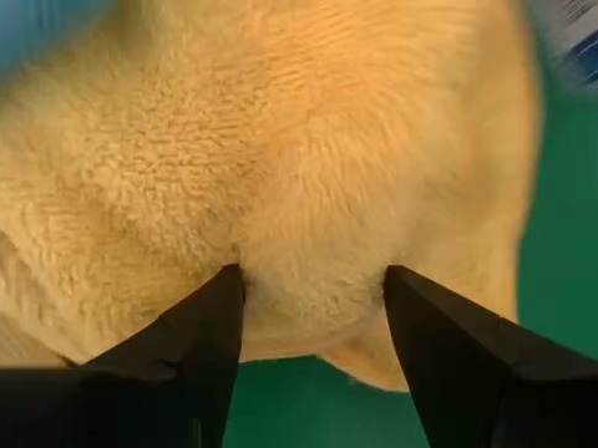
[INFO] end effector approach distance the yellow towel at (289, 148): 1.4 centimeters
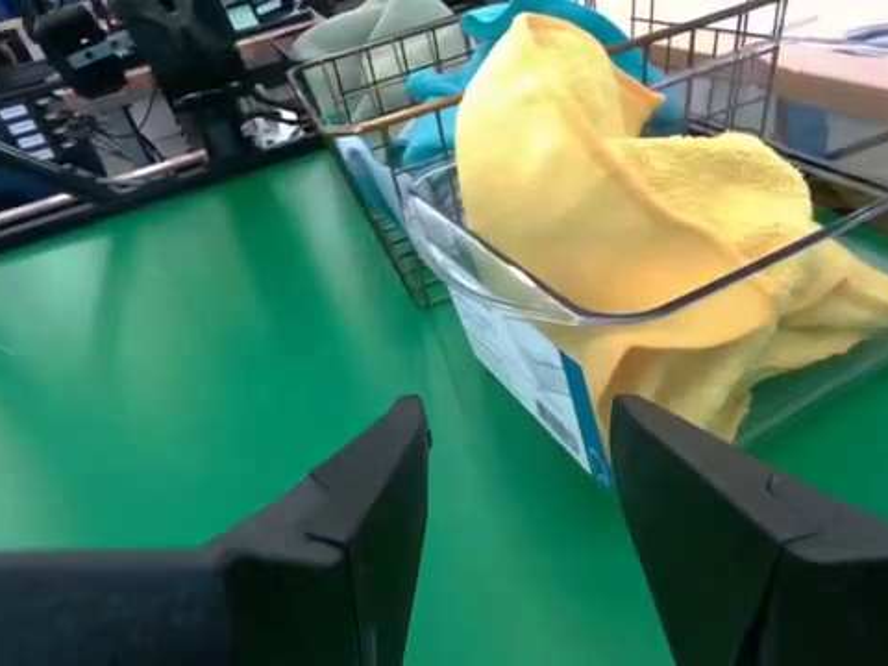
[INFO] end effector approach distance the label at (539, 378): 11.4 centimeters
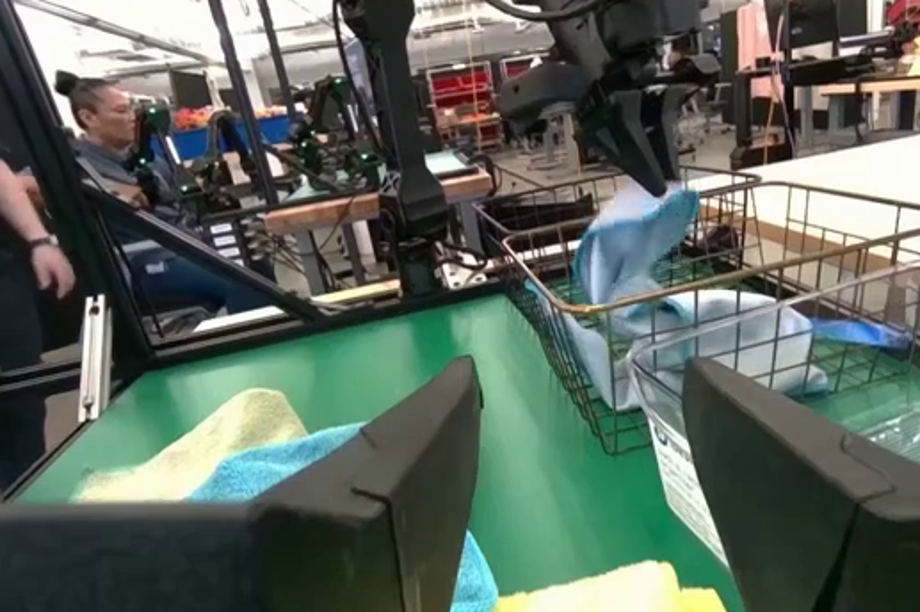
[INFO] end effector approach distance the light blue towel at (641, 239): 31.6 centimeters
